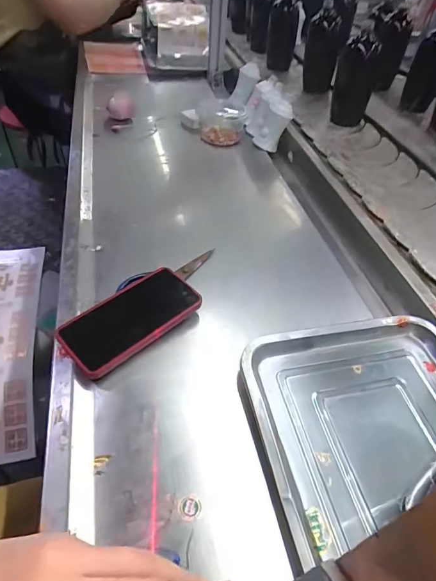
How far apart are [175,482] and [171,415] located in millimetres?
67

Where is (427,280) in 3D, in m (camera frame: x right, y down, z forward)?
(0.305, -0.014, 0.569)

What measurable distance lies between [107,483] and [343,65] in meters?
0.947

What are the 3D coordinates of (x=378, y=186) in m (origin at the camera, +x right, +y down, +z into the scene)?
(0.306, -0.199, 0.749)

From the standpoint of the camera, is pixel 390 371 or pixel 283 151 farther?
pixel 283 151

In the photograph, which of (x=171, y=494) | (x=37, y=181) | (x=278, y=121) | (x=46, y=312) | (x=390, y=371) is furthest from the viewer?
(x=37, y=181)

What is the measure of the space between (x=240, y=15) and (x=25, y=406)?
5.670ft

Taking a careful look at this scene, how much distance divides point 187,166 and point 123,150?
0.157 m

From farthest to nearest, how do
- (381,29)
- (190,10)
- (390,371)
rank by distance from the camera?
(190,10) → (381,29) → (390,371)

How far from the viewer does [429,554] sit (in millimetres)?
160

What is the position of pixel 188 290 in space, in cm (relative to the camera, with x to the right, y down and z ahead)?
(-3.8, 0.0, 51.1)

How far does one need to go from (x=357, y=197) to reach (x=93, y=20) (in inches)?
53.24

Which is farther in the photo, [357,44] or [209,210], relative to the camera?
[209,210]

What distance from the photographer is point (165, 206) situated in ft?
3.636

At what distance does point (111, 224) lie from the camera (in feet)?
3.749

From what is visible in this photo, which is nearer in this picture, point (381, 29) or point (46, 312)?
point (46, 312)

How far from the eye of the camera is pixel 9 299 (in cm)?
82.0

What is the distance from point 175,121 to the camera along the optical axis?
956mm

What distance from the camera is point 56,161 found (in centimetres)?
161.0

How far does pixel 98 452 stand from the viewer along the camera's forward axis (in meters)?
0.379

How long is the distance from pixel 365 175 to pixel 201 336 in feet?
2.017

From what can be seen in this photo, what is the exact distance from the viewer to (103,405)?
1.352 ft

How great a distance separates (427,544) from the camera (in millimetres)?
161
